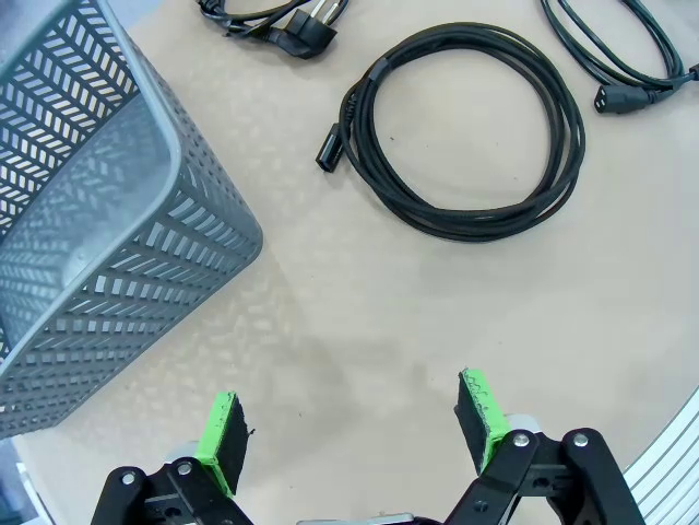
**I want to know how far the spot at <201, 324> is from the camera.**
Around 10.1 in.

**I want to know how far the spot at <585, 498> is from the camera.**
Around 2.9 in.

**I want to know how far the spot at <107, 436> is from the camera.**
Around 10.1 in.

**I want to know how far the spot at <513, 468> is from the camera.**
Around 3.3 in.

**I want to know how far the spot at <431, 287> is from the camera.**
Around 9.6 in.

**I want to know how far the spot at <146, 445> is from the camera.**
Around 9.9 in.

